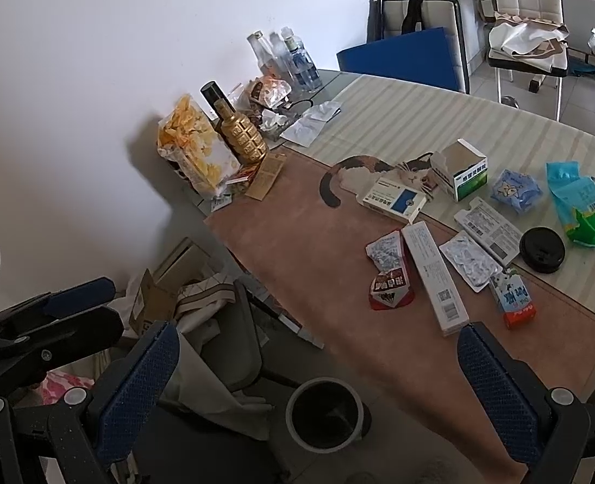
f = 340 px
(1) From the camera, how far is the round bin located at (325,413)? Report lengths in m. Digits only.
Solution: 1.085
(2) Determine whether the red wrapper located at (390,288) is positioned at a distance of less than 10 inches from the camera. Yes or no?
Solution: no
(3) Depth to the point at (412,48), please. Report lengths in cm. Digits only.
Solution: 111.4
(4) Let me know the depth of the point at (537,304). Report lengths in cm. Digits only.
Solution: 43.2
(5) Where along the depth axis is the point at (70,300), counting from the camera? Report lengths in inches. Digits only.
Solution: 7.6
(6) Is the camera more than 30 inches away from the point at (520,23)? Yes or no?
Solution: yes
